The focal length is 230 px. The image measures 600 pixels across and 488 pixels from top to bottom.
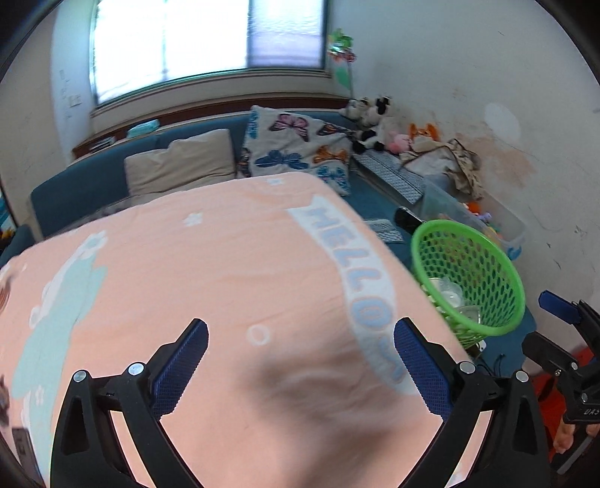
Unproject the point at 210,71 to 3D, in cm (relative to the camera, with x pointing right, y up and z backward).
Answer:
(-71.1, 147.2, -131.4)

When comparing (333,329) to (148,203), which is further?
(148,203)

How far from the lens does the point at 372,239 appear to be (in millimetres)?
387

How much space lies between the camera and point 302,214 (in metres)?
0.433

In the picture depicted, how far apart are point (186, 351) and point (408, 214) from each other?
3.104 ft

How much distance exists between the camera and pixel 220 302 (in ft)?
0.927

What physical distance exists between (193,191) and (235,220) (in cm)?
17.7

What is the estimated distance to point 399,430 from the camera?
0.169m

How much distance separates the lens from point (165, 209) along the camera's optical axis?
43.9cm

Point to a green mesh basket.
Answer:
[473, 262]

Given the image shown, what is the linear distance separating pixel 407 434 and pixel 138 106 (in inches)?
85.47

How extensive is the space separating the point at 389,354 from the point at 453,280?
1.214 feet

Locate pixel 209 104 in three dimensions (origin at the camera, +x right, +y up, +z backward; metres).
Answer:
(-0.561, 0.938, -1.129)

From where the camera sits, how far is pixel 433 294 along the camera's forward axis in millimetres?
288

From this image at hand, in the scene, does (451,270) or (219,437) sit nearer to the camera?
(219,437)

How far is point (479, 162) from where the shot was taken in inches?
28.40

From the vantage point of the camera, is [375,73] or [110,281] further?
[375,73]

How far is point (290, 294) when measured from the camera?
29.8cm
